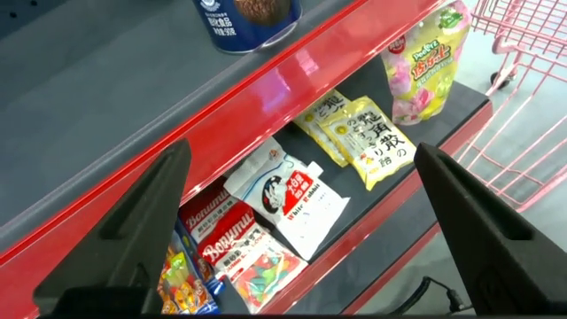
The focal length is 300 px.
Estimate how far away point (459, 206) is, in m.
0.10
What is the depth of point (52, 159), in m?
0.19
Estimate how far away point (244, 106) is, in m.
0.18
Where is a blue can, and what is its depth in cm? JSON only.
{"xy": [246, 23], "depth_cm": 17.1}
